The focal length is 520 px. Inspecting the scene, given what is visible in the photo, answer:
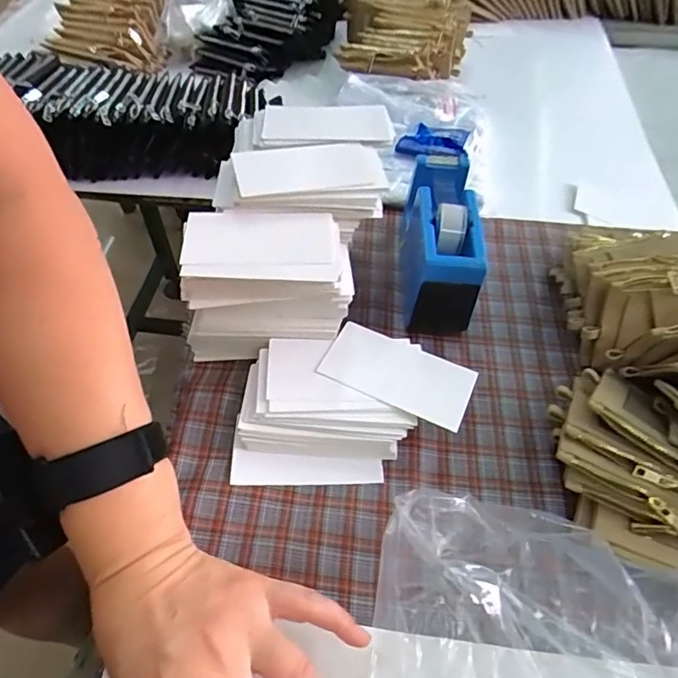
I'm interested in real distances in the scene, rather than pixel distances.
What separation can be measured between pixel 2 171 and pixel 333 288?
190mm

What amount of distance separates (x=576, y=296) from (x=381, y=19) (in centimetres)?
45.9

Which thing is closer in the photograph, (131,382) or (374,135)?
(131,382)

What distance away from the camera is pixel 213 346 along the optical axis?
379mm

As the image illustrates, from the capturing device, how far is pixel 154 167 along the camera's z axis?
0.528 meters

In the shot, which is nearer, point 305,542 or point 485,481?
point 305,542

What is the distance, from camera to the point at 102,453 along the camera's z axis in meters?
0.248

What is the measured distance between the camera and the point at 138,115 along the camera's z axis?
1.638 ft

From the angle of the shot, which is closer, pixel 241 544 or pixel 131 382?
pixel 131 382

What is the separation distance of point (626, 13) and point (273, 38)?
666mm

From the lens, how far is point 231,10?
68.4 cm

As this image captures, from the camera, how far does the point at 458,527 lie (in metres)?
0.300

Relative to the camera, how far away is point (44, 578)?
0.621m

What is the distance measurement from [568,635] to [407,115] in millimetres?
477

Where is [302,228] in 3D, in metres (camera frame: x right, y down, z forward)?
(-0.025, -0.076, 0.358)

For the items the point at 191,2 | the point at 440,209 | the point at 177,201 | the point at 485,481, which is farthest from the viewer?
the point at 191,2

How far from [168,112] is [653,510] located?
514 millimetres

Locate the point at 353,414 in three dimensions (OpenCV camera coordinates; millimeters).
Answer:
(9, 49, 337)

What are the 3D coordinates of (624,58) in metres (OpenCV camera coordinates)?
(0.481, -0.473, 0.877)

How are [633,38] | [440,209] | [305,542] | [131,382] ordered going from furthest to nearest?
[633,38] > [440,209] > [305,542] > [131,382]

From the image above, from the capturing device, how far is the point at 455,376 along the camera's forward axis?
358 mm

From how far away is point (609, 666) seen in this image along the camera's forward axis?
27.3cm

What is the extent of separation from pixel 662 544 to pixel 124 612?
297 mm
